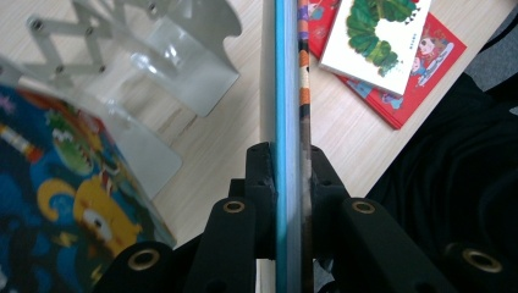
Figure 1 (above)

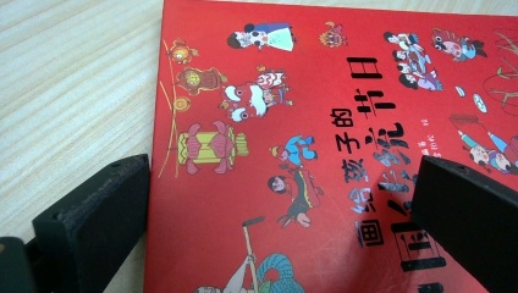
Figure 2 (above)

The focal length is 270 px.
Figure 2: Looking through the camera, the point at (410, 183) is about 92 mm away.
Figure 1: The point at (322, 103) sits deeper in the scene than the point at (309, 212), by 317 mm.
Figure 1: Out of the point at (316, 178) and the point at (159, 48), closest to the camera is the point at (316, 178).
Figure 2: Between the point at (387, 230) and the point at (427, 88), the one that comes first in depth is the point at (387, 230).
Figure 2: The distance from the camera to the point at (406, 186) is 91 mm.
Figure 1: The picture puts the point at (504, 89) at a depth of 582 mm.
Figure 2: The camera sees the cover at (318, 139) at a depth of 95 mm.
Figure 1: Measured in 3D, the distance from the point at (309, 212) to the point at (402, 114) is 379 mm.
